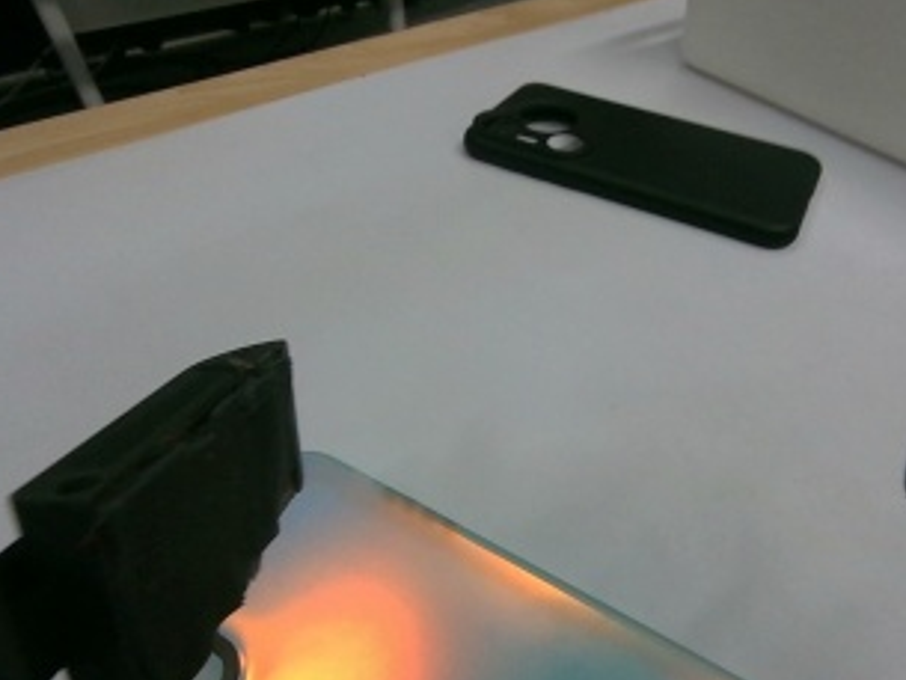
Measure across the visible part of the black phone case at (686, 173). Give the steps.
Real span ≈ 16.0 cm
Opposite edges: (476, 118), (806, 205)
Span in pixels = √((806 - 476)² + (205 - 118)²) = 341 px
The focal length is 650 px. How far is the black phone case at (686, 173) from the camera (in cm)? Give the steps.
Depth = focal length · real span / span in pixels = 650 · 16.0 / 341 = 30.5 cm
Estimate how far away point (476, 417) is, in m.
0.204
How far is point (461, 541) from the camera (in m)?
0.170
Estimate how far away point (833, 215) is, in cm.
29.4
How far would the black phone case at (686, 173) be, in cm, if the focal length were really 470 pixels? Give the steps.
Depth = focal length · real span / span in pixels = 470 · 16.0 / 341 = 22.1 cm
